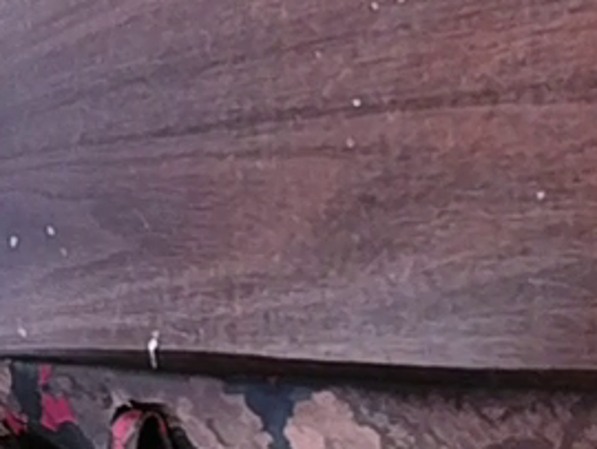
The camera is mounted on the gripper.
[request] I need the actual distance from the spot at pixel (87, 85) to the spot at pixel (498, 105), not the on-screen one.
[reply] 4.2 in
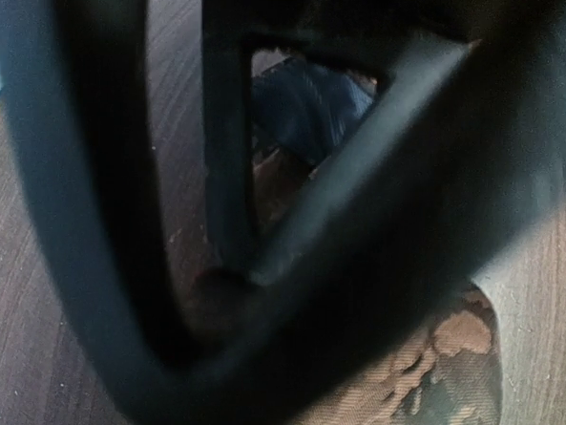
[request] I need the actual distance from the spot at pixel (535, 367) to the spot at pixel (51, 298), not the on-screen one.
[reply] 8.3 in
